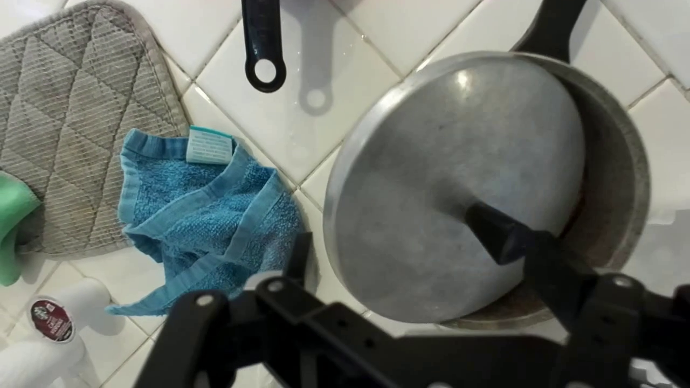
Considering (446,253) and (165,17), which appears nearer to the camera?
(446,253)

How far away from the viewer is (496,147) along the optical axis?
0.195 meters

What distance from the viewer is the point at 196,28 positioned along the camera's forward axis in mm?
286

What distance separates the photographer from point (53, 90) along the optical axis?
1.023ft

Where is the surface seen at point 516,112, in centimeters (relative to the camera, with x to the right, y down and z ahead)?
(8.1, -4.1, 19.0)

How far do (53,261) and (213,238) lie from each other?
0.215 m

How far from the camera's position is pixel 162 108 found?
0.298m

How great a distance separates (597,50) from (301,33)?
0.187 m

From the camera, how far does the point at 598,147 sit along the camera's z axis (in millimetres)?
222

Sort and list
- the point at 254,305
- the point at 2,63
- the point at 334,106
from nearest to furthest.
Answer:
the point at 254,305
the point at 334,106
the point at 2,63

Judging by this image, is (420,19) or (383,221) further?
(420,19)

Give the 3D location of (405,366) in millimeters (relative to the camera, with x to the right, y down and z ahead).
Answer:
(11, 32, 76)

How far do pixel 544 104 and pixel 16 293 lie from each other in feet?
1.624

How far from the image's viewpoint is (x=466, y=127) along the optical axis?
0.186 meters

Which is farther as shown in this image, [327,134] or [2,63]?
[2,63]

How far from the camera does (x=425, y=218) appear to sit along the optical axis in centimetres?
20.3

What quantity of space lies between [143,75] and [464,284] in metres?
0.269

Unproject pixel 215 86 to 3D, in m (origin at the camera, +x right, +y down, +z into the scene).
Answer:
(-0.099, -0.083, 0.295)

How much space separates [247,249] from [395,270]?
0.127 metres

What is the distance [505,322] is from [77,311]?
1.114 ft

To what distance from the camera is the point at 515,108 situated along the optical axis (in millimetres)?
189

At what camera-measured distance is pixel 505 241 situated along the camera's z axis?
0.554ft

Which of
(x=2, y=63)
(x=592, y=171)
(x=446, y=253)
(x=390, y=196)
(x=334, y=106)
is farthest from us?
(x=2, y=63)
